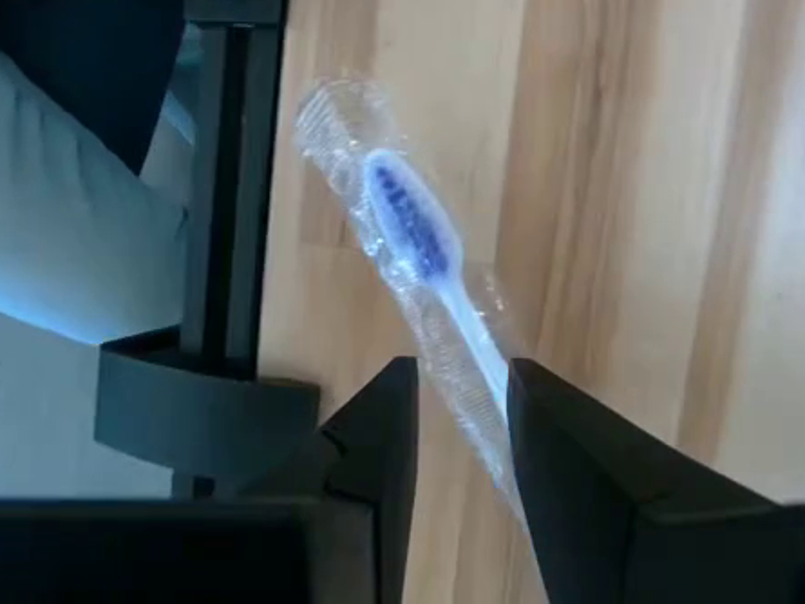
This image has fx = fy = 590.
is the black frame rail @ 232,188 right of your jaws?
no
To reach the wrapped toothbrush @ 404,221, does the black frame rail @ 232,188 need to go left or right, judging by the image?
right
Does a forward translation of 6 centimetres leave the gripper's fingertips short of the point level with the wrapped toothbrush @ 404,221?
no
